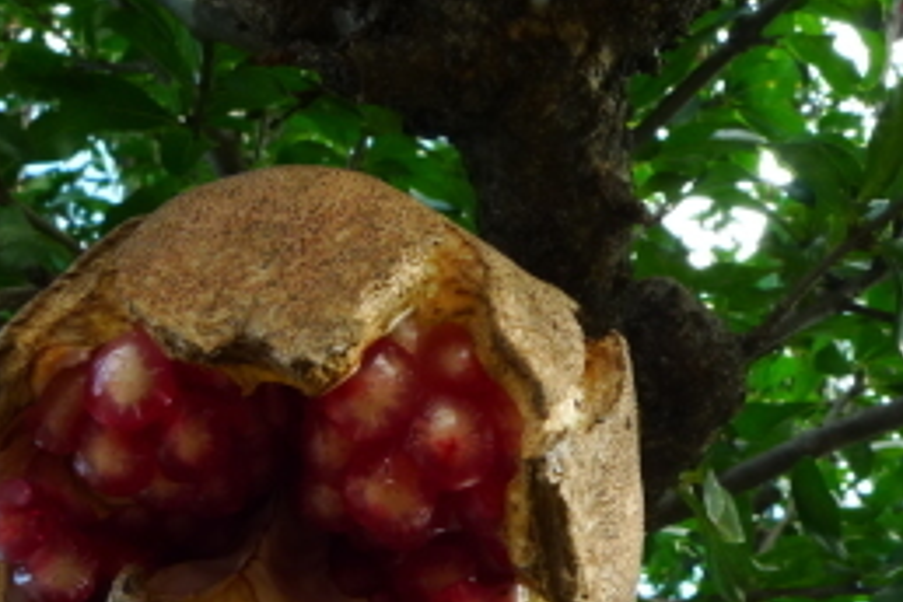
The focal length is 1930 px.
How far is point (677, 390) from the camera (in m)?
0.374
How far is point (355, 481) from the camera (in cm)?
24.4
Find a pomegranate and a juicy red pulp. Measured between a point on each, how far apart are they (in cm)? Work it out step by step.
Pomegranate: pixel (281, 533), depth ~ 25.9 cm
Juicy red pulp: pixel (341, 474), depth ~ 24.5 cm
Difference in the image plane ~ 1.1 cm
Depth difference = 25.9 - 24.5 = 1.4 cm
Total distance = sqrt(difference in the image plane**2 + depth difference**2) = sqrt(1.1**2 + 1.4**2) = 1.8 cm
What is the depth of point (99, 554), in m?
0.264
